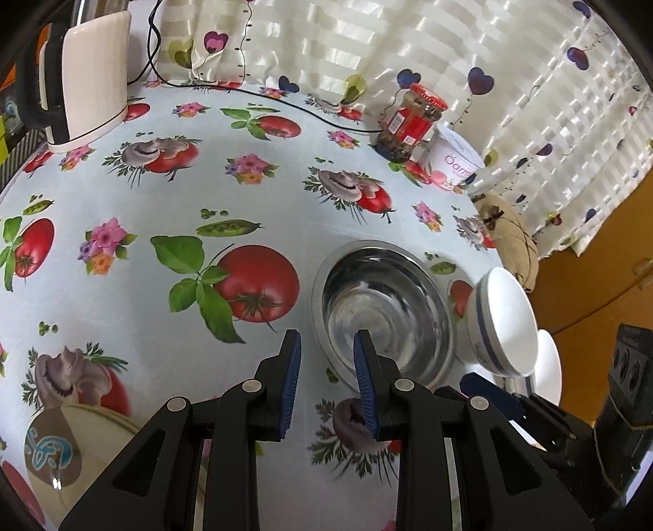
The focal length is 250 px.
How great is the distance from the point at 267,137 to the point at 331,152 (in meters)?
0.090

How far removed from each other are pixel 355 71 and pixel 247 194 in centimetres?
34.2

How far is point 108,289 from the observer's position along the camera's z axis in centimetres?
13.8

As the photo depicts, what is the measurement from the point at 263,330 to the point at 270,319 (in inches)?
0.41

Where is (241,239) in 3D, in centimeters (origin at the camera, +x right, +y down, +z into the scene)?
(-7.0, -2.9, 20.3)

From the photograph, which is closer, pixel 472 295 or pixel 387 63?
pixel 472 295

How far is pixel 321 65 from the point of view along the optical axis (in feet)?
1.083

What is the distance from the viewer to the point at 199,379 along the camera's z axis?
14.1 cm

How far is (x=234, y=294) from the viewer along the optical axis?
179 mm

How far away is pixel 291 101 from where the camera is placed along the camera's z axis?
0.370 meters

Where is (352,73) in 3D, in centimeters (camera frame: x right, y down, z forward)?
(5.1, -36.9, 35.0)

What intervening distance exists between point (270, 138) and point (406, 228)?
0.689 feet

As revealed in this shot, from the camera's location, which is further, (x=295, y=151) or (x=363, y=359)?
(x=295, y=151)

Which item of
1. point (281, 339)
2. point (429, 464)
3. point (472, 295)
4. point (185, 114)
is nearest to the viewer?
point (429, 464)

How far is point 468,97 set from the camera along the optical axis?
14.47 inches

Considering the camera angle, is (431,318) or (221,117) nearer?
(431,318)

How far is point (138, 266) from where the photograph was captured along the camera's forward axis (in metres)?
0.157

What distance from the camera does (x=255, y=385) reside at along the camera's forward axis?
0.076m

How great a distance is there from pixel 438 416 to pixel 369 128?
0.482 m

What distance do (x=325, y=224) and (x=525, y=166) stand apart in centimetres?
70.3

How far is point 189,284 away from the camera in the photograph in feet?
0.552

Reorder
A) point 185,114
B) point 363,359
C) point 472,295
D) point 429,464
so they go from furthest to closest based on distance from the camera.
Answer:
point 185,114 → point 472,295 → point 363,359 → point 429,464

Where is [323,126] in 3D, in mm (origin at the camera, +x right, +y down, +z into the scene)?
(-1, -239, 357)
